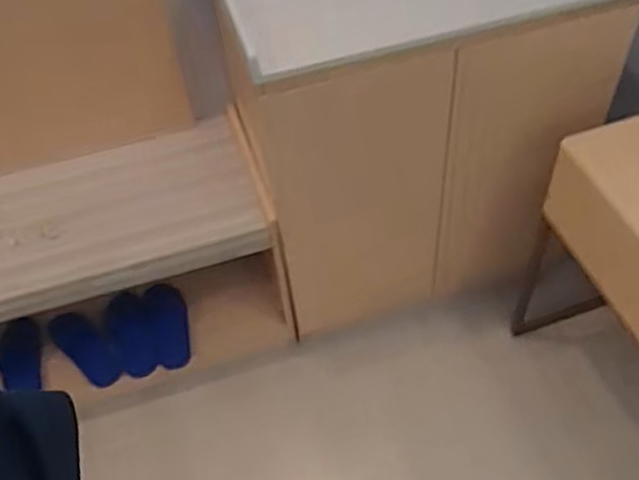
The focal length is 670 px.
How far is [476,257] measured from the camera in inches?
61.31

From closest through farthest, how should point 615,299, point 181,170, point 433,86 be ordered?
point 615,299, point 433,86, point 181,170

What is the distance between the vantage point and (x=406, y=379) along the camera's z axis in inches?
63.55

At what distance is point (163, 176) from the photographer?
1524mm

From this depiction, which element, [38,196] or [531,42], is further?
[38,196]

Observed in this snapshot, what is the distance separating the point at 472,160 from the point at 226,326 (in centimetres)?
74.4

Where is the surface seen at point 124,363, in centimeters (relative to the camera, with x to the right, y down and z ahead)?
(-48.4, 31.0, 165.9)

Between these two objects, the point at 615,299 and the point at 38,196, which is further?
the point at 38,196

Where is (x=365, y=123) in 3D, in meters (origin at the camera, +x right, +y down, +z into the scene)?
(0.087, -0.214, 1.298)

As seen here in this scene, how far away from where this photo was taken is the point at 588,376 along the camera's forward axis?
152.3cm

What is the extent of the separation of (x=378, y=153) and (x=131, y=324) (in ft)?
2.679

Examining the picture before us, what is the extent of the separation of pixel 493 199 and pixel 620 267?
39.0 cm

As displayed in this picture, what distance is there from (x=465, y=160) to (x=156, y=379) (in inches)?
34.40

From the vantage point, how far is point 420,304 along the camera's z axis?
163.2 cm

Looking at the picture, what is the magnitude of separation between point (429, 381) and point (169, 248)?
2.276 feet

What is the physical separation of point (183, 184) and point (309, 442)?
0.678m

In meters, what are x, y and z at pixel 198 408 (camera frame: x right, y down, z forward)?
(-0.294, 0.410, 1.606)

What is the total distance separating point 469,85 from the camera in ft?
4.138

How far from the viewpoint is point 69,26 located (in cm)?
122.2

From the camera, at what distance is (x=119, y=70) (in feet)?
4.458

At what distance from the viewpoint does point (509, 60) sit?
1.232 meters

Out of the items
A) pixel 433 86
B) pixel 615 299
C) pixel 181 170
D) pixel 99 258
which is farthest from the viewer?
pixel 181 170

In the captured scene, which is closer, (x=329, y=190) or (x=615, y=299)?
(x=615, y=299)
